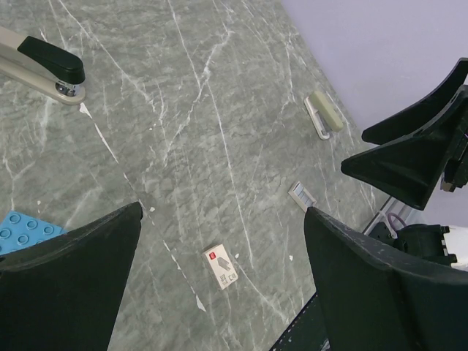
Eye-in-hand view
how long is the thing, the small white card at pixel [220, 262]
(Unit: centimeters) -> 5.5 cm
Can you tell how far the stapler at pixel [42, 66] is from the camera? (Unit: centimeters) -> 32.5 cm
